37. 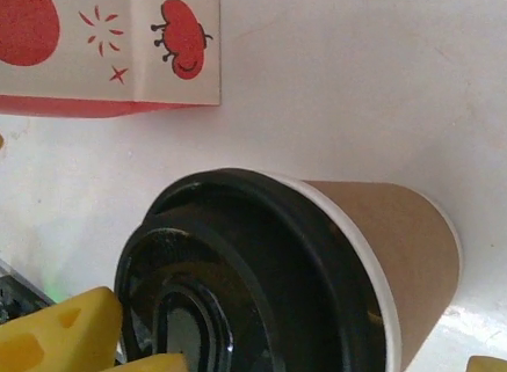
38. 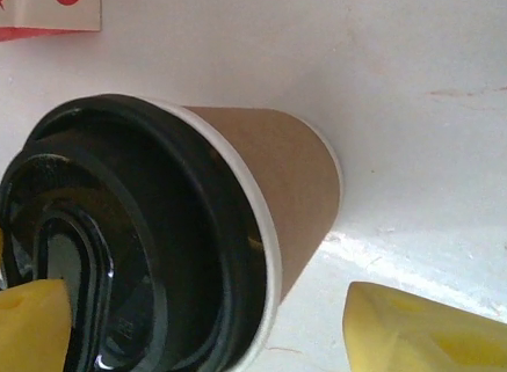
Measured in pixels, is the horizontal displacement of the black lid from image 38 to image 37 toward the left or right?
right

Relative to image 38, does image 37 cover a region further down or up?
up

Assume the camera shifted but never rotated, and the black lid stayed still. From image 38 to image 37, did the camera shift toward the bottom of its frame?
no

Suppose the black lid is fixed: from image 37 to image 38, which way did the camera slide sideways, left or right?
right

